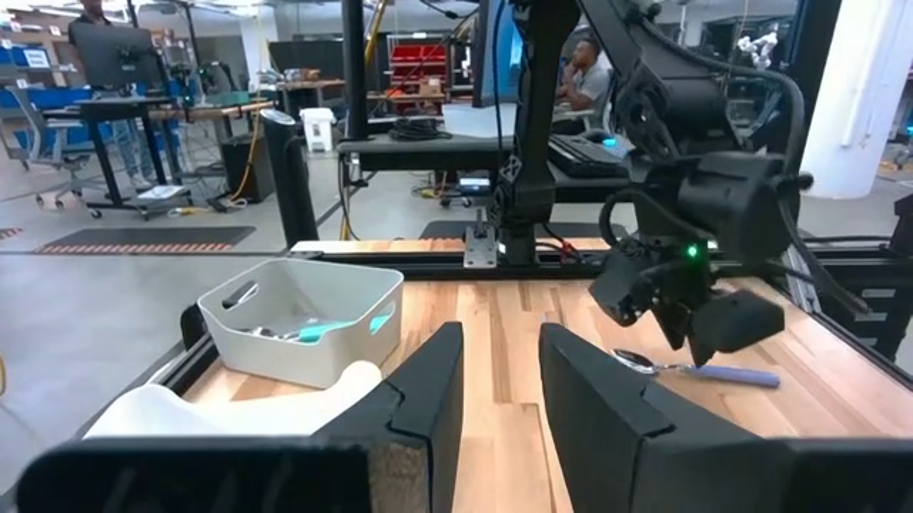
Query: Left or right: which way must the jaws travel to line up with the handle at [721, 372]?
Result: Right
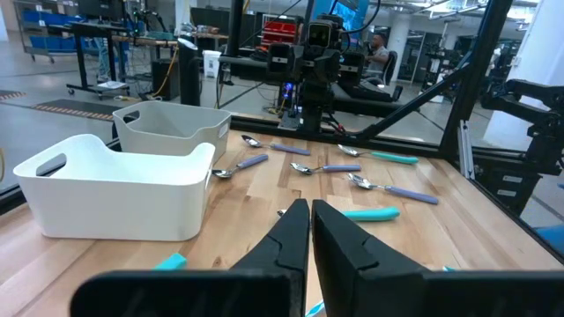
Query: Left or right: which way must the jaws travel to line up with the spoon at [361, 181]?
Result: Right
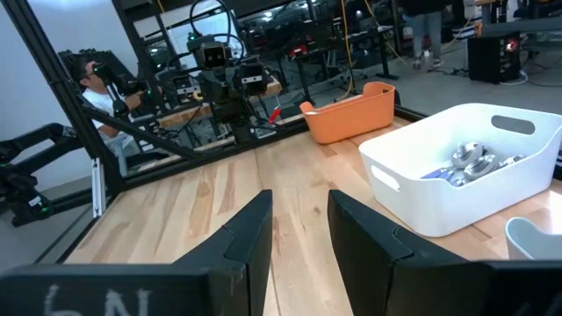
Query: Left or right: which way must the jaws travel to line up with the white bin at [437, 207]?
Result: Right
